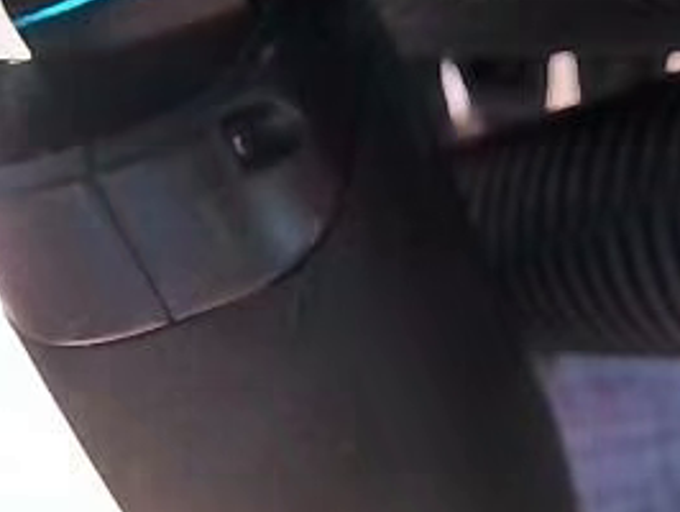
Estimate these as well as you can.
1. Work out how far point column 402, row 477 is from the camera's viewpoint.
The z-distance from the camera to point column 402, row 477 is 6.6 centimeters.
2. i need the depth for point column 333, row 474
Measured from the camera, point column 333, row 474 is 6.6 centimeters away.
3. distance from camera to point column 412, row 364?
The photo places point column 412, row 364 at a depth of 6.4 centimeters.
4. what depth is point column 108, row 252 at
Measured from the camera, point column 108, row 252 is 6.1 centimeters away.
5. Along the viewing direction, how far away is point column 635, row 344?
The depth of point column 635, row 344 is 7.1 centimeters.
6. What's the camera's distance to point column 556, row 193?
In camera coordinates, point column 556, row 193 has a depth of 7.2 centimeters.
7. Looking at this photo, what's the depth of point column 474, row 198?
The distance from the camera to point column 474, row 198 is 7.8 centimeters.
